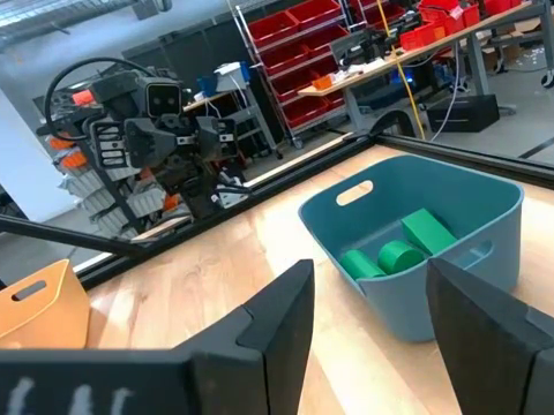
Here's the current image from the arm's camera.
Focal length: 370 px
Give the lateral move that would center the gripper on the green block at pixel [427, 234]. My estimate is 8.4 cm right.
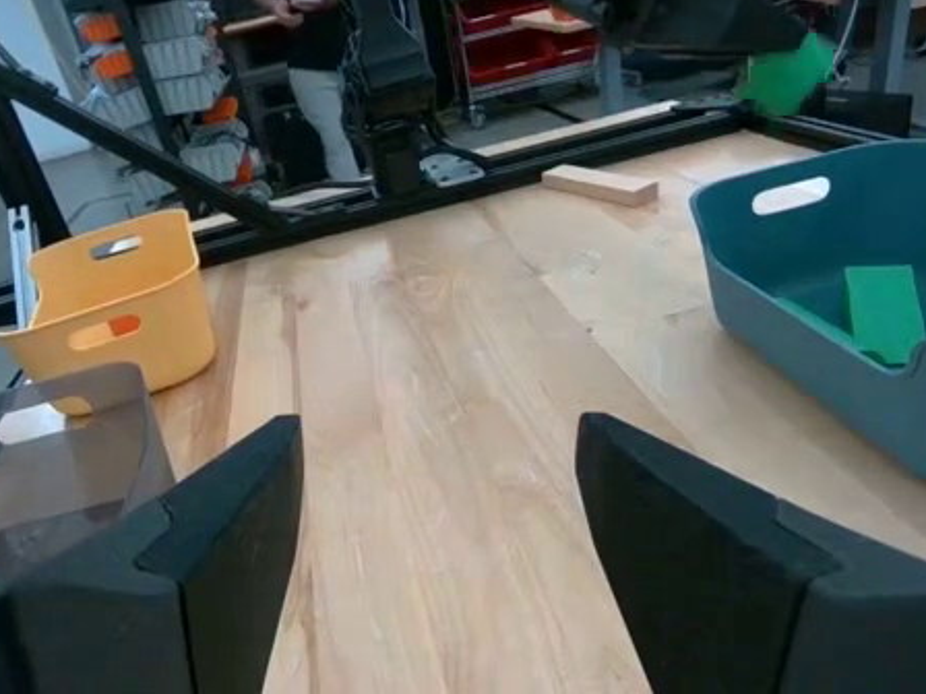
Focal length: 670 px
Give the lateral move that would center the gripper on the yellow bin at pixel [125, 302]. My estimate is 17.0 cm left.
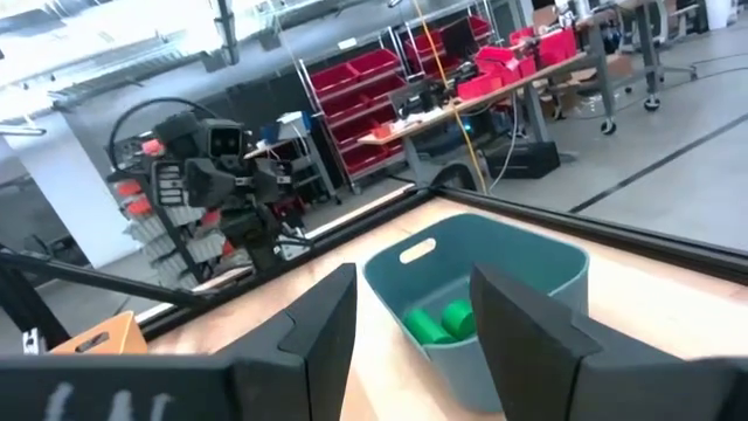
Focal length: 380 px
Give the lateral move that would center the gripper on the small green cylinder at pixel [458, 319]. My estimate is 6.7 cm right.
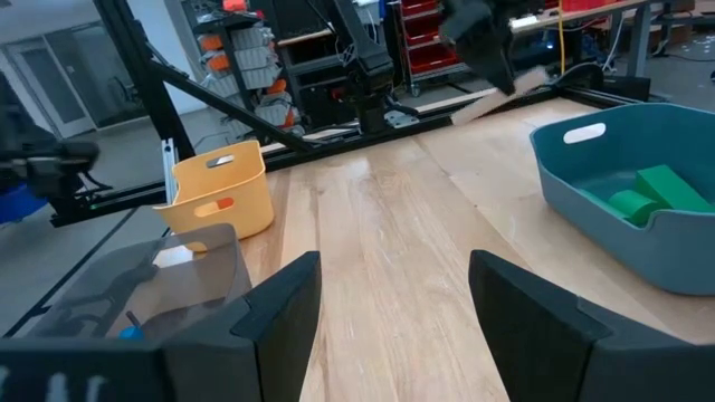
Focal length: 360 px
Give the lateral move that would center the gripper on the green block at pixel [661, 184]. My estimate is 27.5 cm right.
